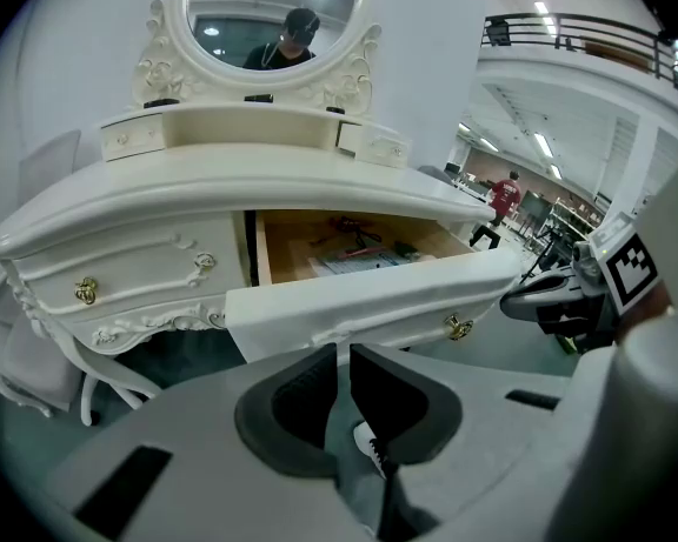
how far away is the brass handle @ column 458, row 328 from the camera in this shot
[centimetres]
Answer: The brass handle @ column 458, row 328 sits about 16.0 centimetres away.
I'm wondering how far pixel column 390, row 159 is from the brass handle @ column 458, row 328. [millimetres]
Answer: roughly 360 millimetres
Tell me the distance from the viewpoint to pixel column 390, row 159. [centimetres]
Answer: 34.3 centimetres or so.
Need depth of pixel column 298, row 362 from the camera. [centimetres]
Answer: 8.3 centimetres from the camera.
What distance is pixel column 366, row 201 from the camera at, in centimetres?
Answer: That's 17.7 centimetres.
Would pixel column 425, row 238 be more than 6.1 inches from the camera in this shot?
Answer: Yes
